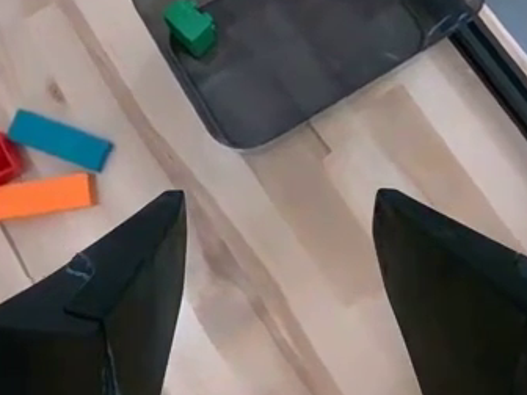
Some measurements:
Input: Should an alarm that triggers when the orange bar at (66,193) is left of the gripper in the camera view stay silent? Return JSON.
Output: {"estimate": "no"}
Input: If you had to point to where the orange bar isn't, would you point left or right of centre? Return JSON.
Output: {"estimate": "right"}
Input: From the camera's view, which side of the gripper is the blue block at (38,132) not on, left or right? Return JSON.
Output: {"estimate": "right"}
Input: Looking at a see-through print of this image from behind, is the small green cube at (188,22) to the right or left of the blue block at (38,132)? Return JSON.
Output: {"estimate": "left"}
